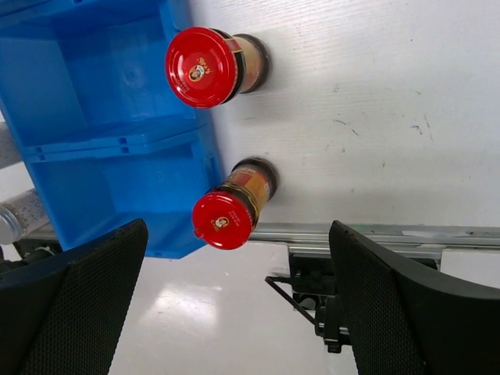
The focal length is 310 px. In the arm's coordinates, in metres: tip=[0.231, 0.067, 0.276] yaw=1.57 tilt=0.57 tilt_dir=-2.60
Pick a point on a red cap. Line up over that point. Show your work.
Red cap: at (221, 216)
Where the gripper would land: (312, 125)
Error right in the picture ≈ -0.068 m
Error up in the picture ≈ -0.073 m
Picture right, in the arm's axes = (cos(yaw), sin(yaw)) = (cos(1.57), sin(1.57)) = (0.001, 1.000)
Picture up, in the arm's axes = (-sin(yaw), cos(yaw)) = (-1.000, 0.001)
Move = error right × picture right + error up × picture up = -0.068 × (0.001, 1.000) + (-0.073) × (-1.000, 0.001) = (0.073, -0.068) m
Target = tip + move = (0.231, 0.067) + (0.073, -0.068) = (0.304, -0.001) m
Length of the move = √(0.073² + (-0.068)²) = 0.100 m
Lined up before the move (within 0.02 m)? 0.100 ≥ 0.02, so no
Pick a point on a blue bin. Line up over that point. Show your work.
Blue bin: at (115, 151)
Where the gripper would land: (312, 125)
Error right in the picture ≈ -0.210 m
Error up in the picture ≈ -0.024 m
Picture right, in the arm's axes = (cos(yaw), sin(yaw)) = (cos(1.57), sin(1.57)) = (0.001, 1.000)
Picture up, in the arm's axes = (-sin(yaw), cos(yaw)) = (-1.000, 0.001)
Move = error right × picture right + error up × picture up = -0.210 × (0.001, 1.000) + (-0.024) × (-1.000, 0.001) = (0.024, -0.210) m
Target = tip + move = (0.231, 0.067) + (0.024, -0.210) = (0.255, -0.143) m
Length of the move = √(0.024² + (-0.210)²) = 0.211 m
Lined up before the move (within 0.02 m)? 0.211 ≥ 0.02, so no
